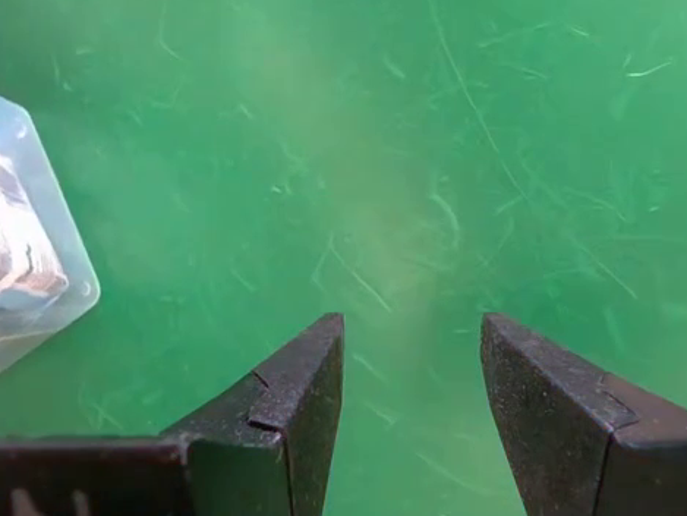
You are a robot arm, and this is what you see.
depth to the scratched green table mat seen at (528,157) = 21.0 centimeters
depth to the point at (16,112) = 32.8 centimeters
depth to the point at (413,183) = 22.9 centimeters
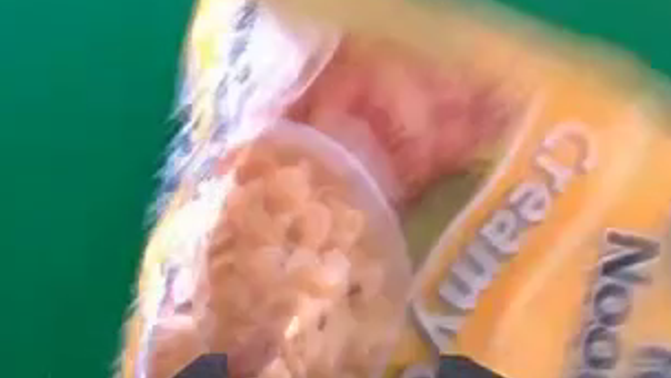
depth to the point at (40,129) = 14.5 centimeters
depth to the point at (491,206) = 13.0 centimeters
depth to the point at (160,27) = 15.6 centimeters
